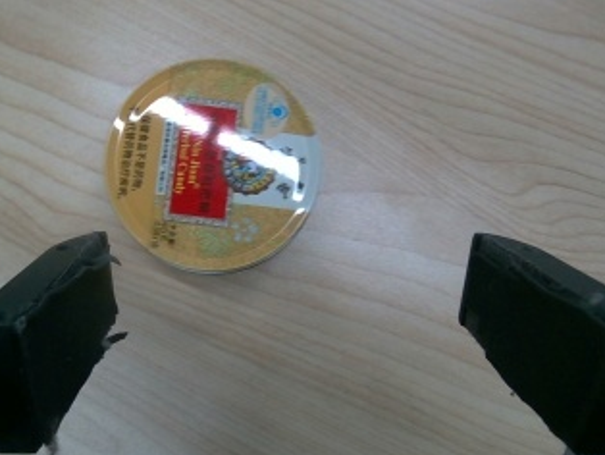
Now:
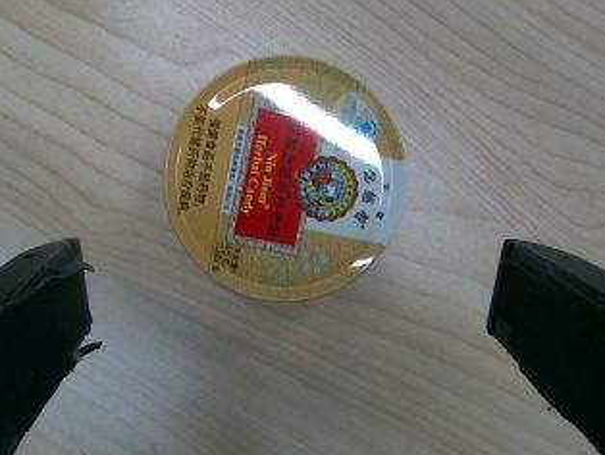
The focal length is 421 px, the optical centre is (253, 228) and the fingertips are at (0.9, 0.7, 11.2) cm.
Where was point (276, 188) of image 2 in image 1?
[203, 169]
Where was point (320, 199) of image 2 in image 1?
[244, 176]
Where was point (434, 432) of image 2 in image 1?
[398, 410]
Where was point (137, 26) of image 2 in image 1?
[88, 58]
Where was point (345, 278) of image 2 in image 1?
[276, 245]
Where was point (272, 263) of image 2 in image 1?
[206, 236]
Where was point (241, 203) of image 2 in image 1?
[174, 185]
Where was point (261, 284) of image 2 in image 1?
[197, 256]
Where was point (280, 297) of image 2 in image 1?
[216, 267]
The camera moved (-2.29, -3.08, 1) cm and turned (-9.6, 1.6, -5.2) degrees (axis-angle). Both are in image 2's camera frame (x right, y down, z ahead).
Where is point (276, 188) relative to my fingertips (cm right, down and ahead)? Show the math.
Same point in image 1: (203, 169)
Lens distortion: small
Without the rotation = (203, 169) rotated by (9.6, -1.6, 5.2) degrees = (198, 89)
Shift in y = 89 - 188 = -99 px
Pixels from centre = 89 - 228 = -139 px
Depth = (focal length * move down - pixels from centre * move ahead) / shift = (421 * (-3.08) - (-139) * 1) / (-99) = (-1296.68 - (-139)) / (-99) = -1157.68 / (-99) = 11.7 cm
Right of the camera = (x - centre x) * depth / focal length = (276 - 253) * 11.7 / 421 = 0.6 cm
Down from the camera = (y - centre y) * depth / focal length = (188 - 228) * 11.7 / 421 = -1.1 cm
Offset = (right, down, depth) - fingertips = (0.6, -1.1, 11.7) - (0.9, 0.7, 11.2) = (-0.3, -1.8, 0.5) cm
Is that point where the fingertips would close? maybe
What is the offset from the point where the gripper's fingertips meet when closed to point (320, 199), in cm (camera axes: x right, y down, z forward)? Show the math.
Same point in image 1: (244, 176)
Lens distortion: small
Without the rotation = (244, 176) rotated by (9.6, -1.6, 5.2) degrees = (240, 101)
Shift in y = 101 - 199 = -98 px
Pixels from centre = 101 - 228 = -127 px
Depth = (focal length * move down - pixels from centre * move ahead) / shift = (421 * (-3.08) - (-127) * 1) / (-98) = (-1296.68 - (-127)) / (-98) = -1169.68 / (-98) = 11.9 cm
Right of the camera = (x - centre x) * depth / focal length = (320 - 253) * 11.9 / 421 = 1.9 cm
Down from the camera = (y - centre y) * depth / focal length = (199 - 228) * 11.9 / 421 = -0.8 cm
Offset = (right, down, depth) - fingertips = (1.9, -0.8, 11.9) - (0.9, 0.7, 11.2) = (1.0, -1.5, 0.7) cm
Is that point where the fingertips would close? maybe
